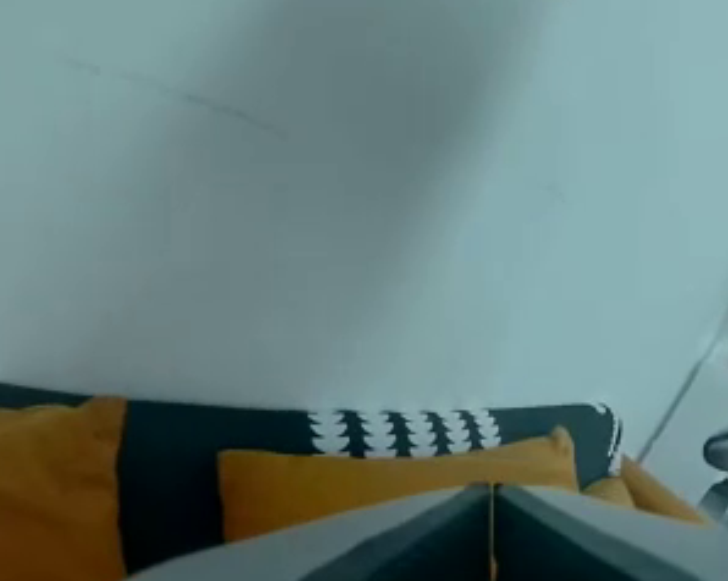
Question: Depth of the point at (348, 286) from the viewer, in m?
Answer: 0.417 metres

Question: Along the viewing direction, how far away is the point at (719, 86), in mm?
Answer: 475 millimetres

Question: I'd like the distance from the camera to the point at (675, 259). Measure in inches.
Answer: 25.4 inches

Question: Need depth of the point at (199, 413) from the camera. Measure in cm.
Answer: 39.1 centimetres

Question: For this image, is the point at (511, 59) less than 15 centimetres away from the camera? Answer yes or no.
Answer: no

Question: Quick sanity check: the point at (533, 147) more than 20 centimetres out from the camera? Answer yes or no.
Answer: yes

